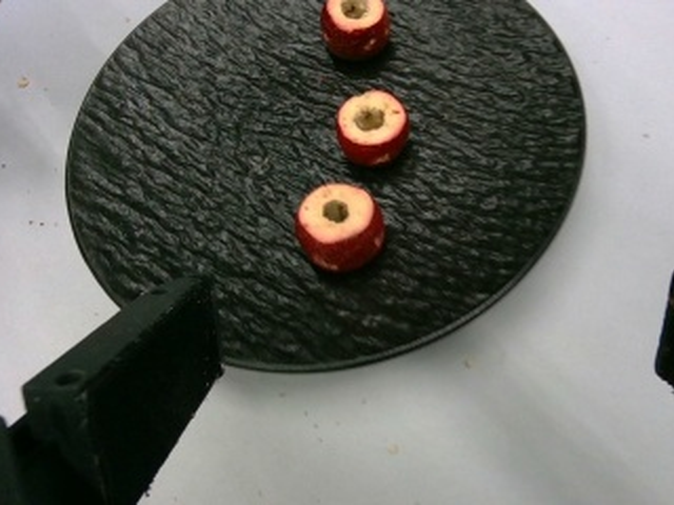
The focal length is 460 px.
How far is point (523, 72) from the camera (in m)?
0.191
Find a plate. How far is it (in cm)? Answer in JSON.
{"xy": [182, 158], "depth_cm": 19.3}
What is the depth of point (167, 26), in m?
0.214
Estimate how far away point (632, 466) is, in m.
0.147
